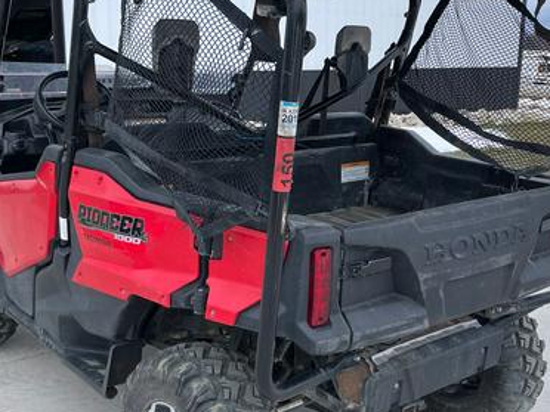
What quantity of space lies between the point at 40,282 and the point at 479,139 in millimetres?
1985

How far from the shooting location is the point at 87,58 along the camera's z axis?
2885 mm

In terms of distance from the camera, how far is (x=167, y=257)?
2.52 meters

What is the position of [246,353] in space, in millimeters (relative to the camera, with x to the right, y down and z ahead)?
(-101, 520, 2755)

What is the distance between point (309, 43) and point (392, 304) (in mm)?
936

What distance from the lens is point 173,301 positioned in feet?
8.02

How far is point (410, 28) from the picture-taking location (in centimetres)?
363

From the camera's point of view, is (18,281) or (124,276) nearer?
(124,276)

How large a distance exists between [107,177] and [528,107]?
5.76ft

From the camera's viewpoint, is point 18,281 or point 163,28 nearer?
point 163,28

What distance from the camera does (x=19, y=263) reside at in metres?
3.39

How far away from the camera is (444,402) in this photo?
3.42m

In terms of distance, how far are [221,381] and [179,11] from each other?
1180mm

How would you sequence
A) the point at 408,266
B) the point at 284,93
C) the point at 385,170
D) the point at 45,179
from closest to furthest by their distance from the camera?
the point at 284,93, the point at 408,266, the point at 45,179, the point at 385,170

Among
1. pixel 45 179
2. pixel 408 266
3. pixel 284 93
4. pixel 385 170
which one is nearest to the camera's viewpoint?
pixel 284 93

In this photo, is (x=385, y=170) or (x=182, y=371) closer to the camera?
(x=182, y=371)

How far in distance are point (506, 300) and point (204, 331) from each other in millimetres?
1078

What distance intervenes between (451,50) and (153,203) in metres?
1.68

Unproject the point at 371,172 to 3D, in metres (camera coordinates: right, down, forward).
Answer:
(0.46, -0.16, 3.66)

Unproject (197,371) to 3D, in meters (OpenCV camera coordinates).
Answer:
(-0.24, 0.52, 2.47)

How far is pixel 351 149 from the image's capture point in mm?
3549

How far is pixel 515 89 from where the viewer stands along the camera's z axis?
10.5 feet

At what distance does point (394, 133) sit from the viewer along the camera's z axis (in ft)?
11.9
